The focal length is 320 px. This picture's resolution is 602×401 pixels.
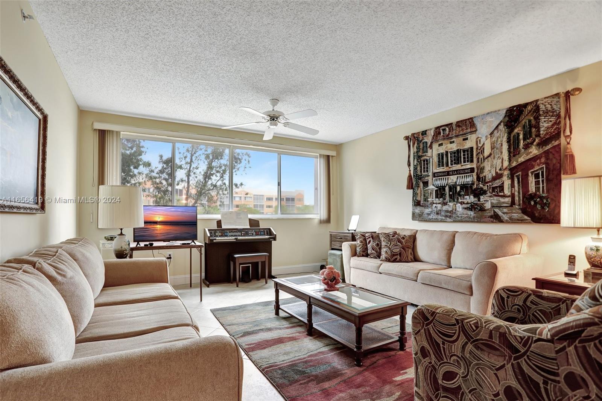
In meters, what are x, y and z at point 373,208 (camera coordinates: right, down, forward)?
(1.29, 0.15, 5.64)

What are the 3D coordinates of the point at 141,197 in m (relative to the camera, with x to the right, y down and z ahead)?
(-1.68, -0.03, 3.36)

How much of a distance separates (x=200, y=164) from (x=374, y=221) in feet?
10.3

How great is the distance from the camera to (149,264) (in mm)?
2988

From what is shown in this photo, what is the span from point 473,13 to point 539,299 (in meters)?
1.94

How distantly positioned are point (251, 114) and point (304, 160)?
201 centimetres

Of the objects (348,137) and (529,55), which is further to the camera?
(348,137)

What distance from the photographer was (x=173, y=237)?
433cm

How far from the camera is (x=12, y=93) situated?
1.80m

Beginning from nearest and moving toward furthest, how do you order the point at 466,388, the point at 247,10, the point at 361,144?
the point at 466,388, the point at 247,10, the point at 361,144

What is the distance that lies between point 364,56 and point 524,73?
1.75 m

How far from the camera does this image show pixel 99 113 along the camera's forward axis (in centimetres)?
451

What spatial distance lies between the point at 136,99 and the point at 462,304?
14.5ft

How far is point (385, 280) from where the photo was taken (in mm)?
4035

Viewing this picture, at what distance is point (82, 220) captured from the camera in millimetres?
4375

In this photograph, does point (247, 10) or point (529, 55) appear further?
point (529, 55)

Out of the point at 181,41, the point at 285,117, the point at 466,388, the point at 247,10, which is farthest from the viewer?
the point at 285,117

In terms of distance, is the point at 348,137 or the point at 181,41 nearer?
the point at 181,41

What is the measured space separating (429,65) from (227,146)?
3530mm

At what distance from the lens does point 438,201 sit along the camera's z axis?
4.48 m

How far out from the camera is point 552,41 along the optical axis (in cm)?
264

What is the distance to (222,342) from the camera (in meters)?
1.18

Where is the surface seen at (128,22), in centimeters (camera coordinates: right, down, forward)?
(-130, -133, 239)
